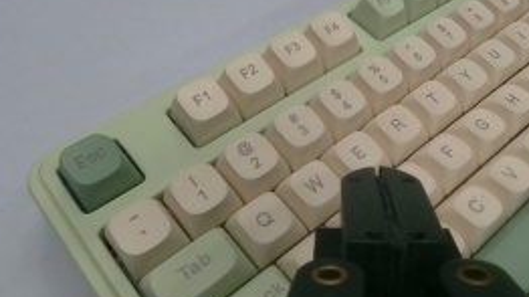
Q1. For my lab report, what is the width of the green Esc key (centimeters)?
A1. 1.9

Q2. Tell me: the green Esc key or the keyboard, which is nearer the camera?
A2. green Esc key

